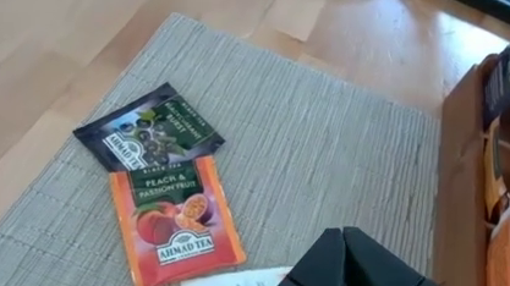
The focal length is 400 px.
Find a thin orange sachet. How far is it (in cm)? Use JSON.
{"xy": [182, 242], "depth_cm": 23.8}
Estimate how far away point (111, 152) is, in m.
0.256
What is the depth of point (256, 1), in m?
0.383
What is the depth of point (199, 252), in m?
0.237
